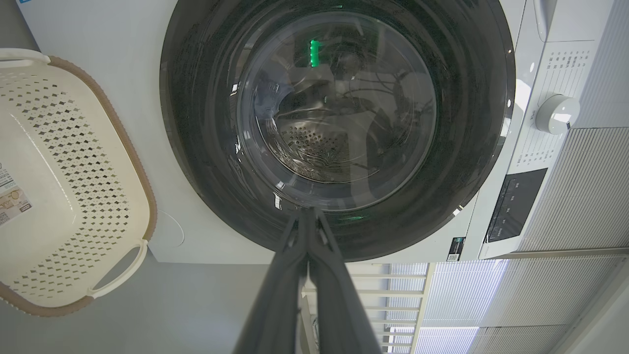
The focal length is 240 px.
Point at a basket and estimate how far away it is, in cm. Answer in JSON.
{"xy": [77, 200], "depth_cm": 38.3}
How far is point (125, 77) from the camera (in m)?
0.330
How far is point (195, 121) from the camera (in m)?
0.327
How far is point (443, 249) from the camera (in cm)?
42.4
